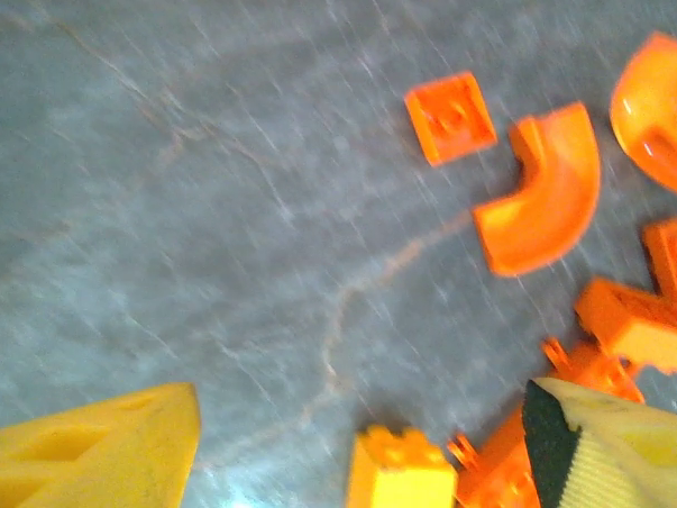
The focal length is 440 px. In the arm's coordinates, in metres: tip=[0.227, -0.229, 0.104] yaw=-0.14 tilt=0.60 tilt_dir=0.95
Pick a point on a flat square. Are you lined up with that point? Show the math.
Flat square: pixel (450, 117)
Spot straight below the gripper: (291, 338)
Gap right in the image: about 0.070 m
Gap up in the image: about 0.096 m
Image right, in the arm's axes = (cos(yaw), sin(yaw)) = (cos(-0.14), sin(-0.14)) = (0.990, -0.140)
Image up, in the arm's axes = (-sin(yaw), cos(yaw)) = (0.140, 0.990)
Move = gap right * image right + gap up * image up = 0.070 * (0.990, -0.140) + 0.096 * (0.140, 0.990) = (0.083, 0.085) m
New position = tip + move = (0.227, -0.229) + (0.083, 0.085) = (0.310, -0.144) m
Distance to move = sqrt(0.083^2 + 0.085^2) = 0.119 m
Lined up (within 0.02 m)? 0.119 >= 0.02, so no
